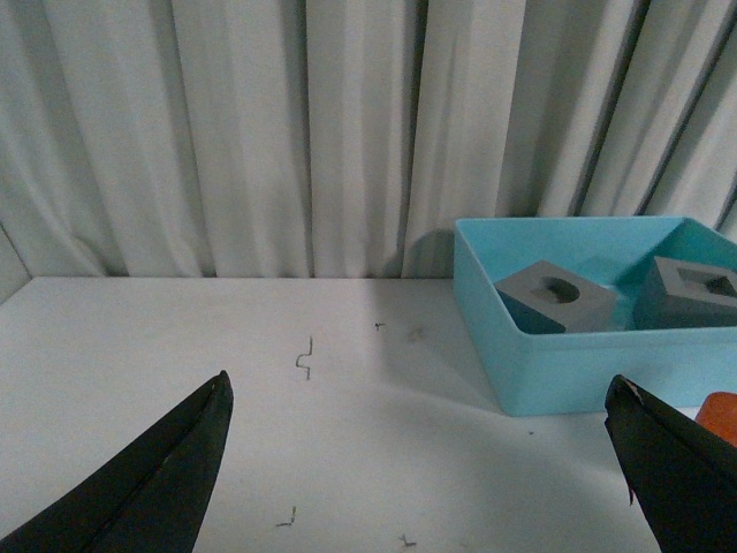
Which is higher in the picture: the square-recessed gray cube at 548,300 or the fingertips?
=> The square-recessed gray cube at 548,300
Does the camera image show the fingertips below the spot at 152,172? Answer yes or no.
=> Yes
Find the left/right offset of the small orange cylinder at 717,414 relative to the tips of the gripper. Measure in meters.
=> 0.250 right
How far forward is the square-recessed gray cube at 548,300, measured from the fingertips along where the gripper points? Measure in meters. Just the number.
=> 0.317
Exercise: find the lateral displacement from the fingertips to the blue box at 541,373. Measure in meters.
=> 0.142 right
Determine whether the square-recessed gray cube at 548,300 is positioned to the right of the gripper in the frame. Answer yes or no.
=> Yes
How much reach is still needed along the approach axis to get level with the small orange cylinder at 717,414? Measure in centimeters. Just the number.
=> 16.6
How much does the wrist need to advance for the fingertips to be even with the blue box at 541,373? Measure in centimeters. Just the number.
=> 22.7
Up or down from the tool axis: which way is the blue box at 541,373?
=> down
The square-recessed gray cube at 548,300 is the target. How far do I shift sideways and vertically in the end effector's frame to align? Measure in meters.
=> 0.175 right, then 0.179 down
